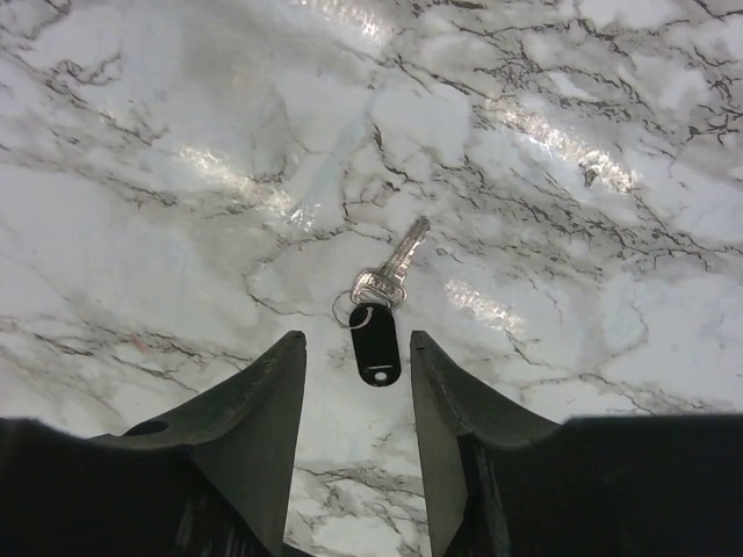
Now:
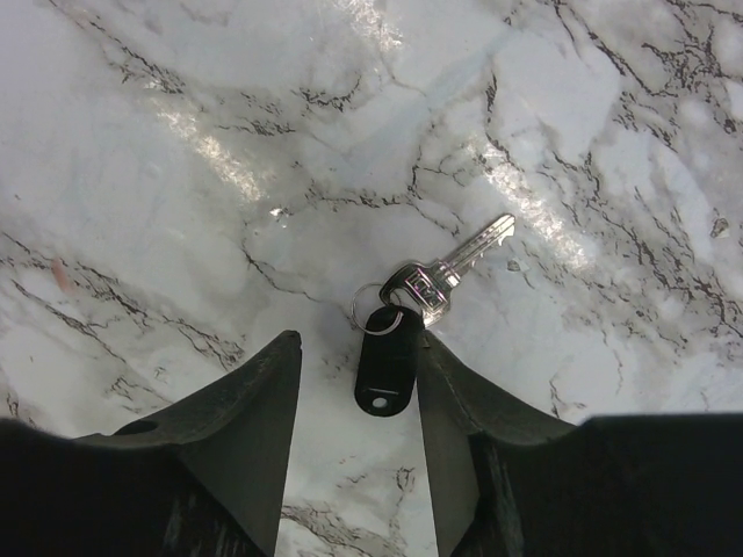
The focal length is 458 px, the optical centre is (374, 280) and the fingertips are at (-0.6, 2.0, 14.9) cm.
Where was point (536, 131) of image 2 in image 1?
[420, 153]
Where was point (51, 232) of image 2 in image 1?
[125, 317]
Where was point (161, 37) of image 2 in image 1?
[153, 173]
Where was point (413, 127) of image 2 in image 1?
[333, 177]
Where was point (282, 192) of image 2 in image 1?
[261, 247]
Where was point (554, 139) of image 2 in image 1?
[435, 154]
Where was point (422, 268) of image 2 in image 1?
[374, 272]
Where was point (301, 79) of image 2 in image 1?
[247, 170]
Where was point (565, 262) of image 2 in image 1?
[480, 237]
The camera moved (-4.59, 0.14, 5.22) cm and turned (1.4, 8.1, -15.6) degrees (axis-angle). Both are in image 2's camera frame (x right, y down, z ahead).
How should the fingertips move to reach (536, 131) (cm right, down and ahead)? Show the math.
Same point in image 1: (420, 153)
Lens distortion: small
With the camera's turn undone = (420, 153) rotated by (-1.4, -8.1, 15.6) degrees = (386, 174)
Shift in x = 386 - 536 = -150 px
Pixels from centre = 386 - 374 = 12 px
Depth = (focal length * move right - pixels from centre * move ahead) / shift = (458 * (-4.59) - 12 * 5.22) / (-150) = (-2102.22 - 62.64) / (-150) = -2164.86 / (-150) = 14.4 cm
Right of the camera = (x - centre x) * depth / focal length = (536 - 374) * 14.4 / 458 = 5.1 cm
Down from the camera = (y - centre y) * depth / focal length = (131 - 280) * 14.4 / 458 = -4.7 cm
From the fingertips = (right, down, depth) - fingertips = (5.1, -4.7, 14.4) - (-0.6, 2.0, 14.9) = (5.7, -6.7, -0.5) cm
Would the fingertips close on that exact spot? no
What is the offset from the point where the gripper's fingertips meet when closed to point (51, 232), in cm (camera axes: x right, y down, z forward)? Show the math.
Same point in image 1: (125, 317)
Lens distortion: small
With the camera's turn undone = (125, 317) rotated by (-1.4, -8.1, 15.6) degrees = (32, 248)
Shift in x = 32 - 51 = -19 px
Pixels from centre = 32 - 374 = -342 px
Depth = (focal length * move right - pixels from centre * move ahead) / shift = (458 * (-4.59) - (-342) * 5.22) / (-19) = (-2102.22 - (-1785.24)) / (-19) = -316.98 / (-19) = 16.7 cm
Right of the camera: about -12.0 cm
Down from the camera: about -1.7 cm
From the fingertips = (right, down, depth) - fingertips = (-12.0, -1.7, 16.7) - (-0.6, 2.0, 14.9) = (-11.4, -3.7, 1.8) cm
Would the fingertips close on that exact spot? no
